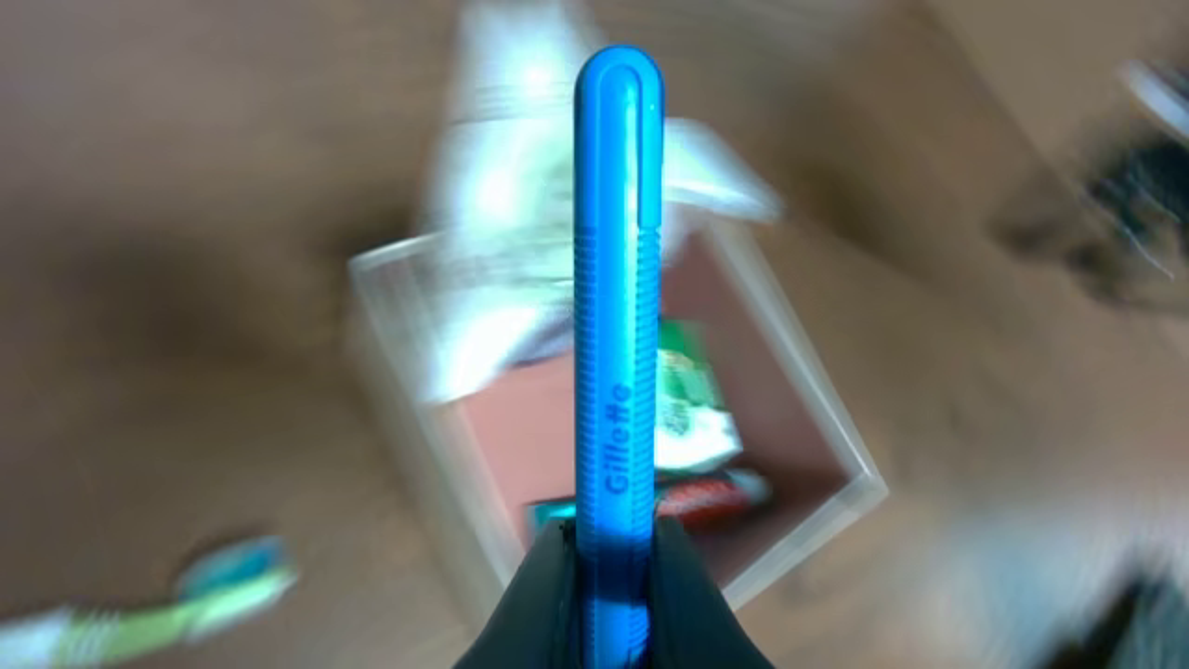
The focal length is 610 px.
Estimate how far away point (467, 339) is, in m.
0.225
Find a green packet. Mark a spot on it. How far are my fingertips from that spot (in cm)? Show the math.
Where the fingertips would meet: pixel (593, 549), depth ≈ 9.5 cm
Green packet: pixel (695, 424), depth ≈ 35.4 cm
Ahead = object depth - fingertip depth = 35.4 - 9.5 = 25.9 cm
Right of the fingertips ≈ 5.7 cm
Down from the fingertips ≈ 1.8 cm
Distance = sqrt(ahead^2 + right^2 + down^2) = sqrt(25.9^2 + 5.7^2 + 1.8^2) = 26.6 cm
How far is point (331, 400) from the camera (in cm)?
30.8
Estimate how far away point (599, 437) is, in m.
0.075
